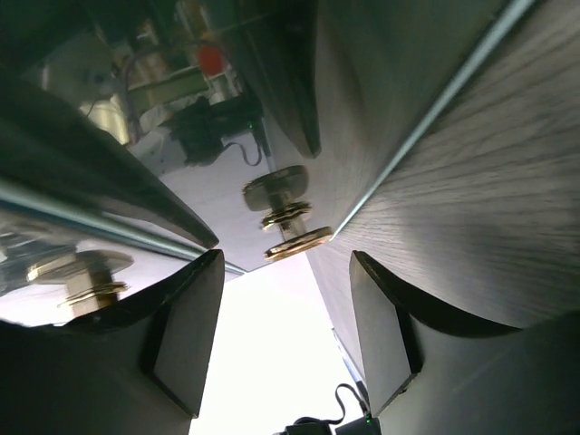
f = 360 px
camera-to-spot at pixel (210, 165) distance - 7.3 cm
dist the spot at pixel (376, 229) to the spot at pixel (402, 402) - 11.4 cm
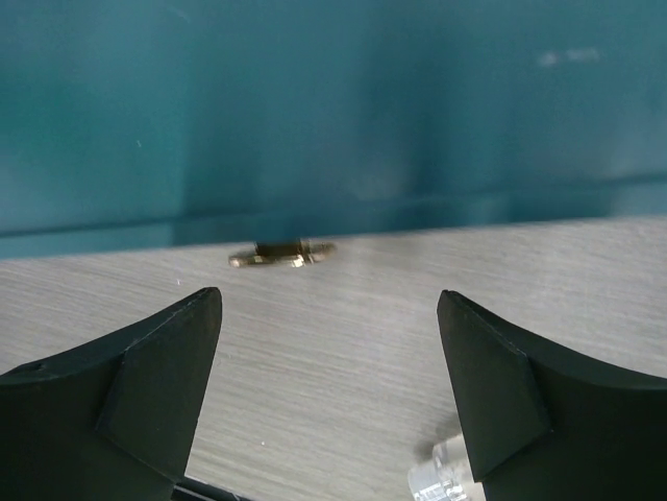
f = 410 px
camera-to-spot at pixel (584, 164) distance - 9.0 cm
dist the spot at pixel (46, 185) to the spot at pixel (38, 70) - 3.4 cm
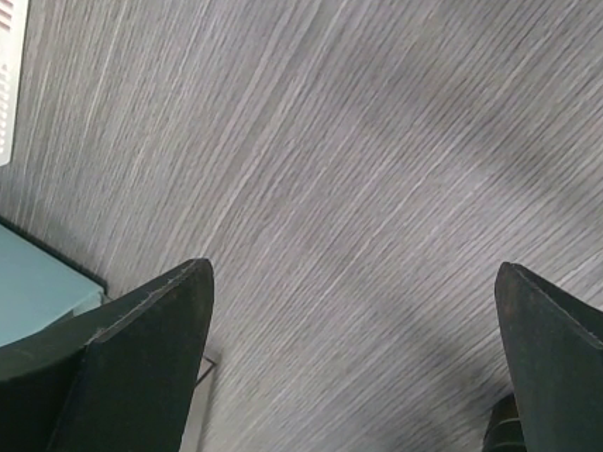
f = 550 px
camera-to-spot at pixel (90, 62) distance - 28.4 cm
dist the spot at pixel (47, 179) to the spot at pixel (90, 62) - 9.2 cm
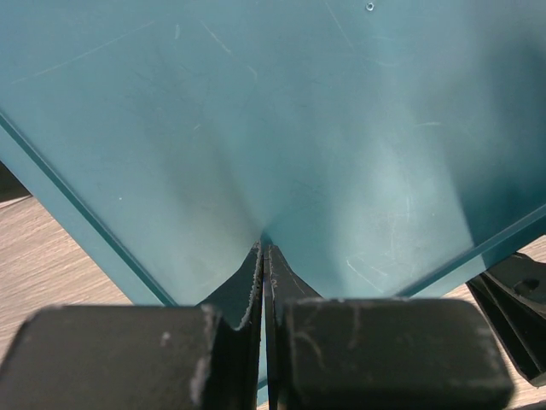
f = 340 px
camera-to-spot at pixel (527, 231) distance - 13.6 cm
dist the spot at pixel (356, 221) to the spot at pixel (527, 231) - 7.0 cm
